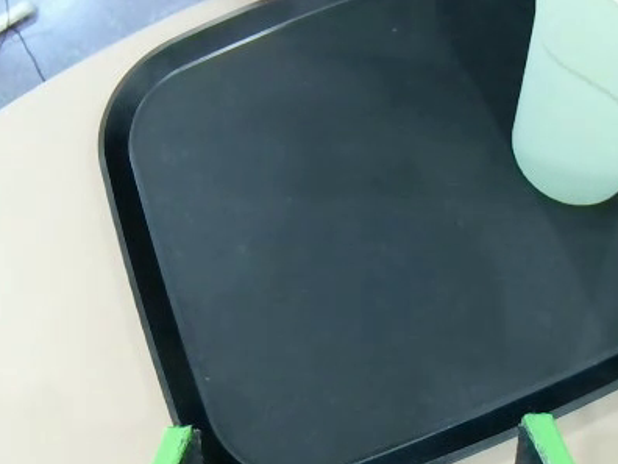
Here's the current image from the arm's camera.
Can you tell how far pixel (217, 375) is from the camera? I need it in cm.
Depth: 26.9 cm.

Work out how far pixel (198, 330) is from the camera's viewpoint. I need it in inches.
10.9 in.

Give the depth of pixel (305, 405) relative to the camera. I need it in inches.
The depth is 10.2 in.

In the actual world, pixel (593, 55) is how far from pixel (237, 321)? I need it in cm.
Looks like 20.0 cm.

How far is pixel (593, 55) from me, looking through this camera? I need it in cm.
It's roughly 13.8 cm from the lens.

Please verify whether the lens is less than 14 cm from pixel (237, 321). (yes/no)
no

